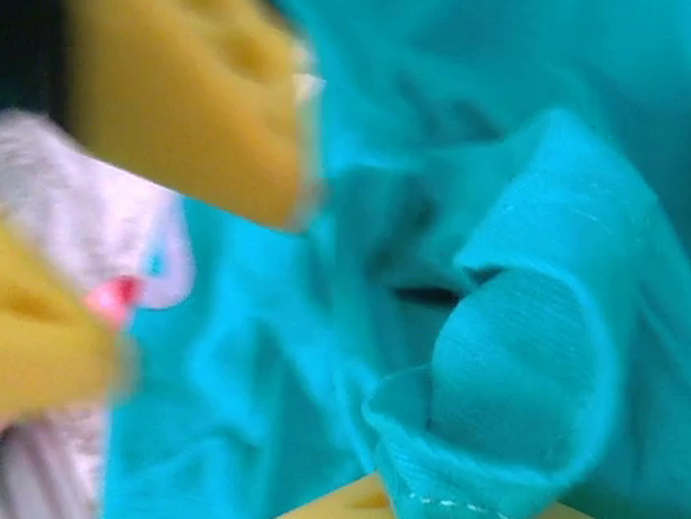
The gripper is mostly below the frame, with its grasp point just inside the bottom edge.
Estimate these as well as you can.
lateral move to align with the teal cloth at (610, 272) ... 0.020 m right
